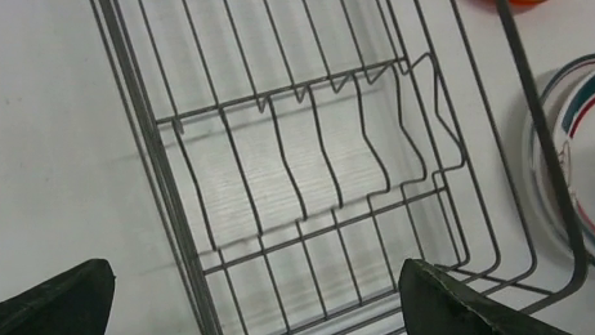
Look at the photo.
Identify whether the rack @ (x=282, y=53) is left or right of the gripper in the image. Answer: Right
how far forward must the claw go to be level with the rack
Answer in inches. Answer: ~10.3 inches
